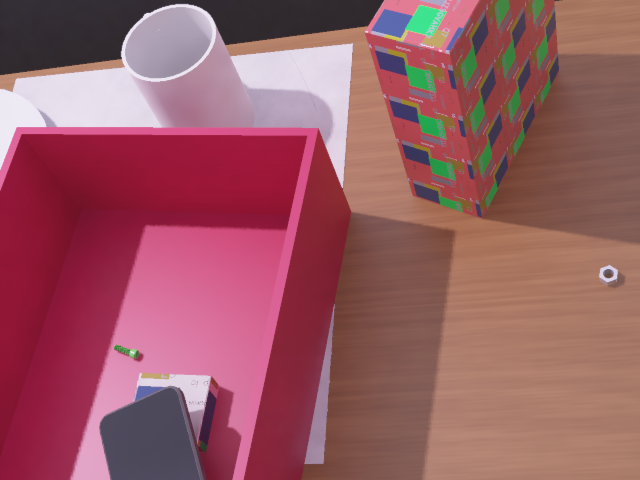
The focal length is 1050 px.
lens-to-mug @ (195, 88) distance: 0.87m
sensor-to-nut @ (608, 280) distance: 0.79m
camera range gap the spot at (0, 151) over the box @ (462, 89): 0.29m
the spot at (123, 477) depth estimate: 0.77m
